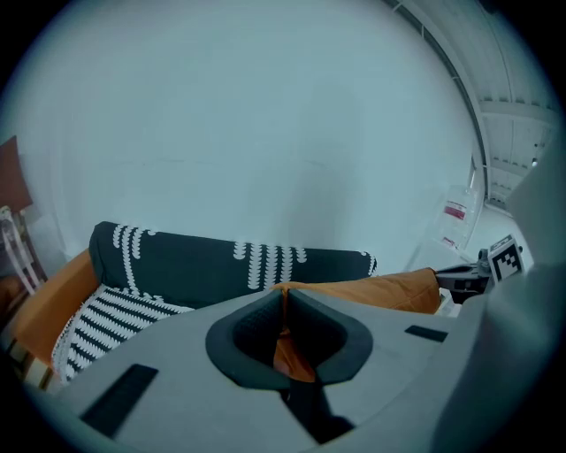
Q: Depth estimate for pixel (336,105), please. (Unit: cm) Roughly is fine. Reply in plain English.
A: It's about 41 cm away.
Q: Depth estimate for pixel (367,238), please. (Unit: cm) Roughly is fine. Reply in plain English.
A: It's about 70 cm away.
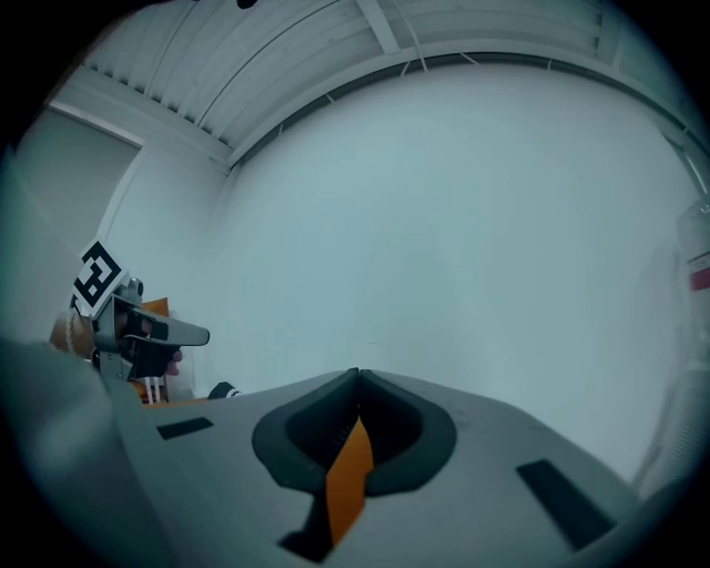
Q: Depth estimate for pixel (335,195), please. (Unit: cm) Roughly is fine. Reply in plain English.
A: It's about 67 cm away.
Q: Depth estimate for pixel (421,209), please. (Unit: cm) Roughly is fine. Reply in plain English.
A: It's about 50 cm away.
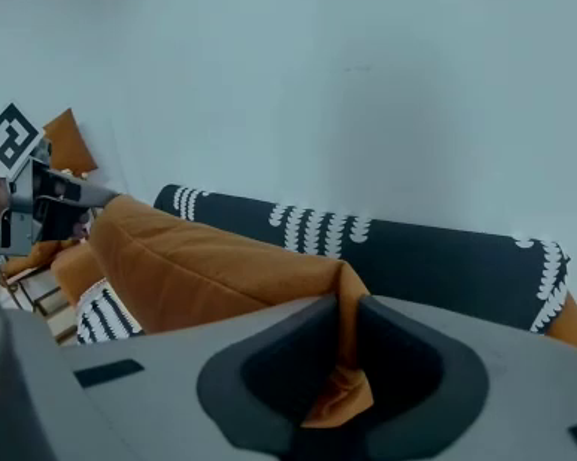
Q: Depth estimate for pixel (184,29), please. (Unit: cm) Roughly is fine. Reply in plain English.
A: It's about 65 cm away.
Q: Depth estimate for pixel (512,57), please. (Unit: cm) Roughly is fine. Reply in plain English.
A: It's about 21 cm away.
